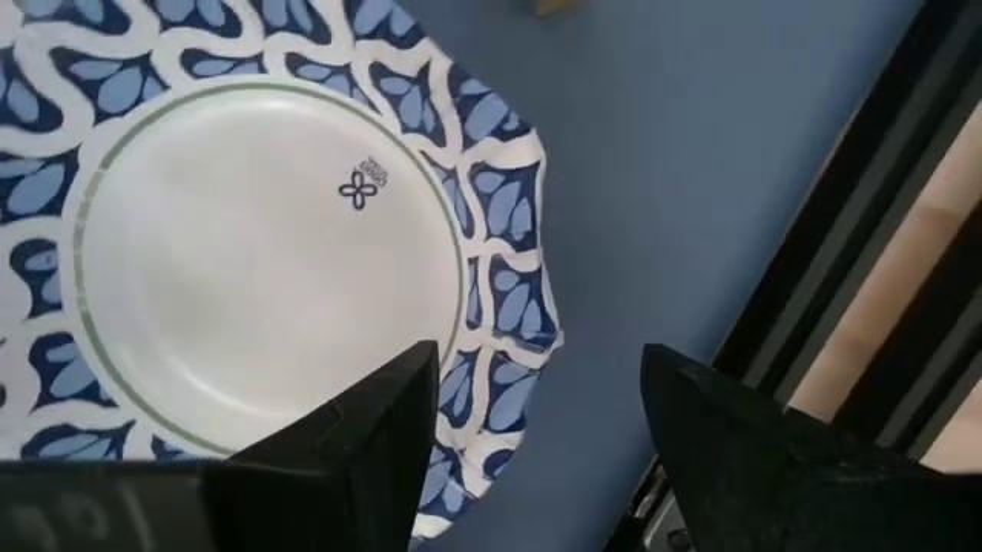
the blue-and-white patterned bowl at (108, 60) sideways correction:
left 120 millimeters
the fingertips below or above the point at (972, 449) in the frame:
above
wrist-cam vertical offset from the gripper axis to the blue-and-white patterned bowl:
up 65 millimeters
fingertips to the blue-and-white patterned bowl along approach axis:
56 millimeters
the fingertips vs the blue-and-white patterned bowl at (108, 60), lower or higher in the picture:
lower
